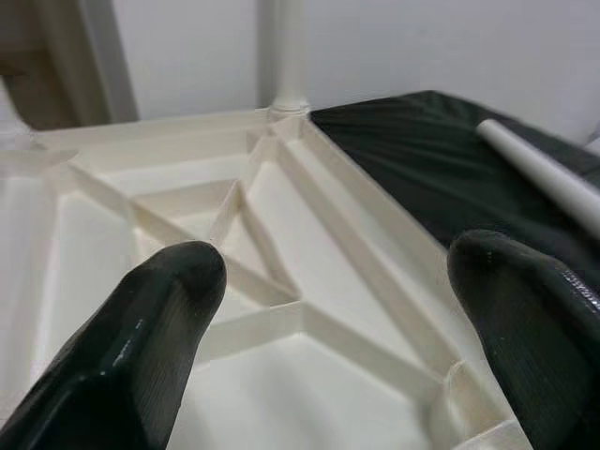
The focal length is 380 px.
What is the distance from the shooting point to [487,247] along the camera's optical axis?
0.282ft

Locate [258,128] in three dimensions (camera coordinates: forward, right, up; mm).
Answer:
(498, -58, 125)

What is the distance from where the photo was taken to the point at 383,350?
24.7cm

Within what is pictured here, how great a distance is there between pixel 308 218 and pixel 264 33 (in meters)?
0.258

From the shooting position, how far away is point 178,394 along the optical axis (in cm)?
7.5

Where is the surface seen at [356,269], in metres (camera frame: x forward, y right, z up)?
(0.320, 0.046, -0.038)

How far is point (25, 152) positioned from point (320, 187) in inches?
11.49

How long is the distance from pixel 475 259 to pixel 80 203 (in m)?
0.391

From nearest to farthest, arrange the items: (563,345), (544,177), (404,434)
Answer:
(563,345)
(404,434)
(544,177)

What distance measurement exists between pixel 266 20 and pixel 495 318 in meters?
0.479

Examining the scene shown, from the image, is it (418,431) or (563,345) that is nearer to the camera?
(563,345)

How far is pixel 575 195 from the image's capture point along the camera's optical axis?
40.0 centimetres

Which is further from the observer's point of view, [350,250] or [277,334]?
[350,250]

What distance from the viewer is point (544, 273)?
70 mm

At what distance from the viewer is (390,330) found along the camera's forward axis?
0.264 meters

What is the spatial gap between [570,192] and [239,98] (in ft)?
1.319

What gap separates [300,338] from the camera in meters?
0.257

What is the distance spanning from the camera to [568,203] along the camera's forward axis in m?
0.401

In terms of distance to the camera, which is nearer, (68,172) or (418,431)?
(418,431)

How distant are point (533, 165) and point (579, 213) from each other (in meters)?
0.086

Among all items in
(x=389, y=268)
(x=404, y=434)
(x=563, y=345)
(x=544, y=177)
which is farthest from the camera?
(x=544, y=177)

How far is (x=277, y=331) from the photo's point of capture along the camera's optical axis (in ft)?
0.847

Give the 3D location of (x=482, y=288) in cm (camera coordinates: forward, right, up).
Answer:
(8.7, 4.1, -1.5)
